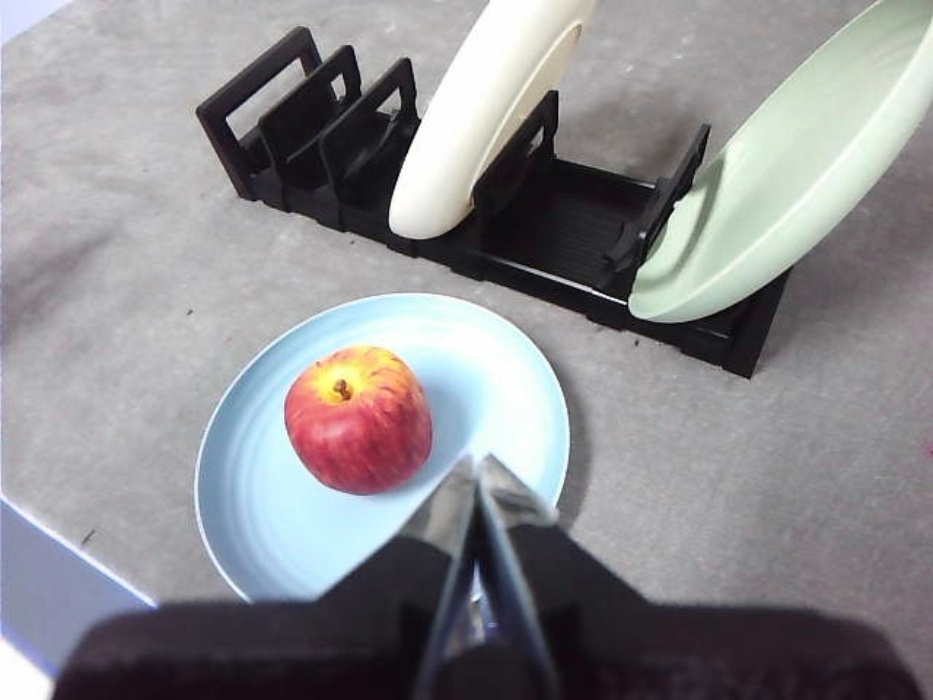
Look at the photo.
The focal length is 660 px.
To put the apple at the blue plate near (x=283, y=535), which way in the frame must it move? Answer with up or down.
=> down
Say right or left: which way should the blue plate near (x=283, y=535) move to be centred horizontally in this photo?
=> right
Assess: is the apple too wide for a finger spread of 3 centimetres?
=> yes
